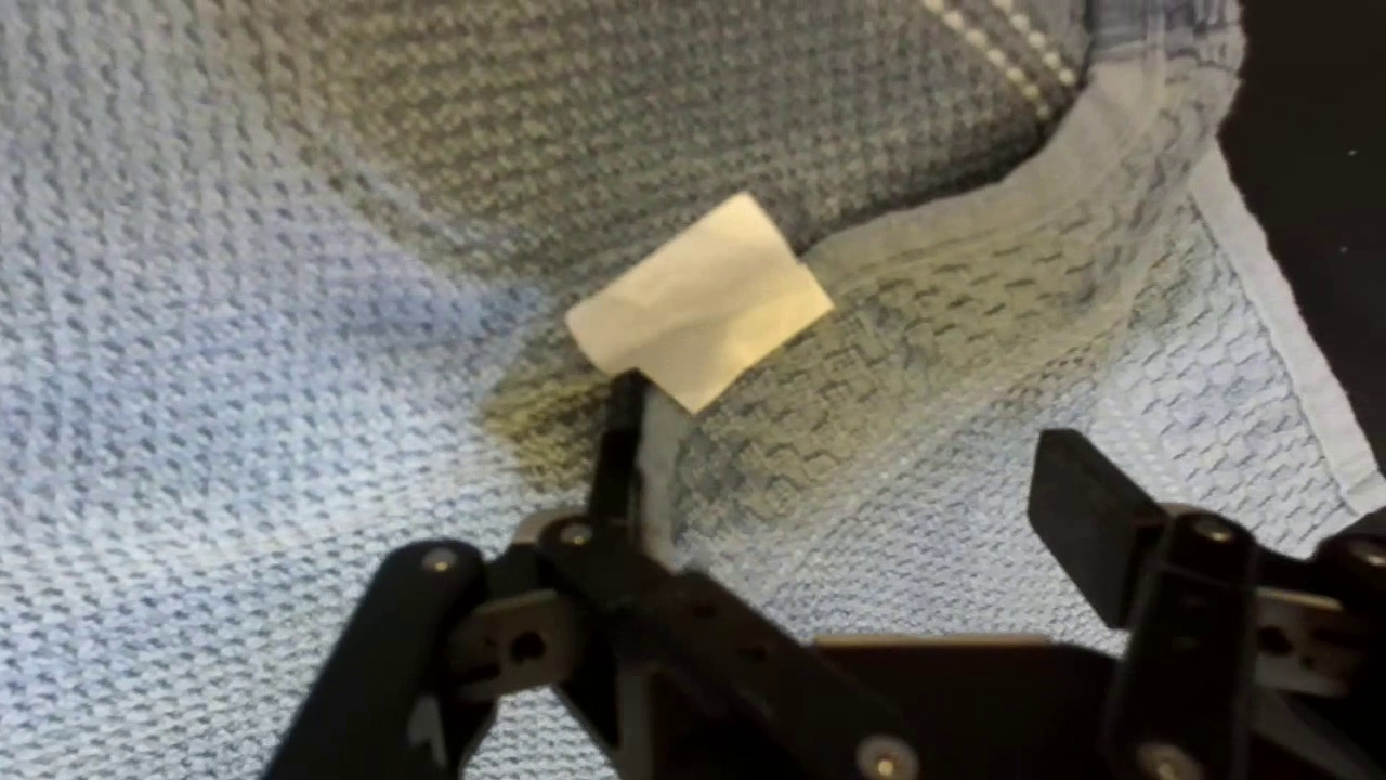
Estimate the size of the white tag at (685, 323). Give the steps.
Actual span ~ 4.0 cm
Edges: (611, 376), (792, 250)
Span in the image = sqrt((792 - 611)**2 + (376 - 250)**2) = 221 px
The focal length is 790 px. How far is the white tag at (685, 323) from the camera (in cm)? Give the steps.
Distance = focal length * actual span / span in the image = 790 * 4.0 / 221 = 14.3 cm
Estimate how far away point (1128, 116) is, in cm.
13.8
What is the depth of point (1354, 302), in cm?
22.3
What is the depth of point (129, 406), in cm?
13.5
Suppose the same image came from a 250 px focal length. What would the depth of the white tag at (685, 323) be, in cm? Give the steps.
Distance = focal length * actual span / span in the image = 250 * 4.0 / 221 = 4.5 cm
